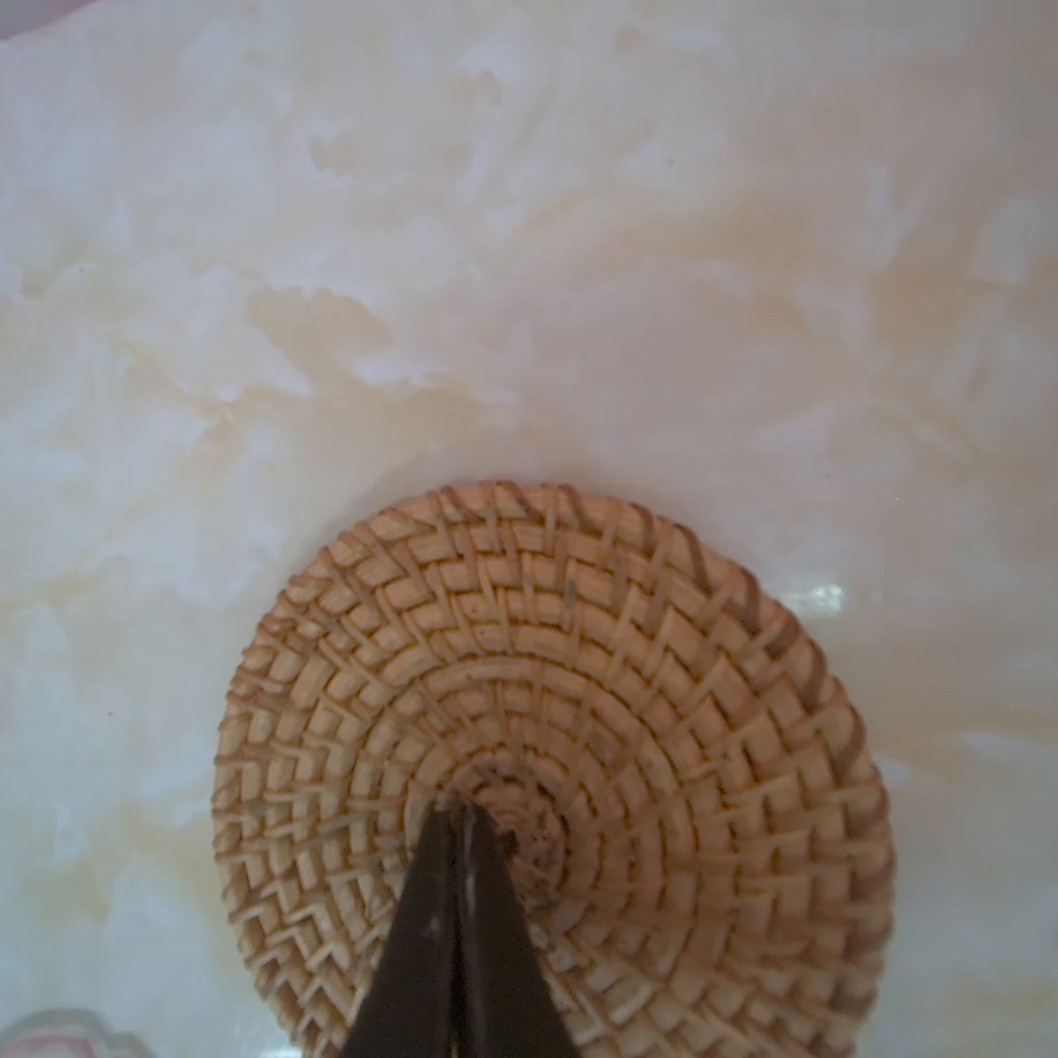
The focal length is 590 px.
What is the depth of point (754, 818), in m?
0.09
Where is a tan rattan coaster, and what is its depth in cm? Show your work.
Position in the image: (552, 677)
Edge pixels: (216, 769), (876, 769)
Size in pixels = 876 - 216 = 660 px
Physical size ≈ 10.5 cm
Depth = focal length · physical size / size in pixels = 590 · 10.5 / 660 = 9.4 cm
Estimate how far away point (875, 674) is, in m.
0.09
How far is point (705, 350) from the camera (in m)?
0.10
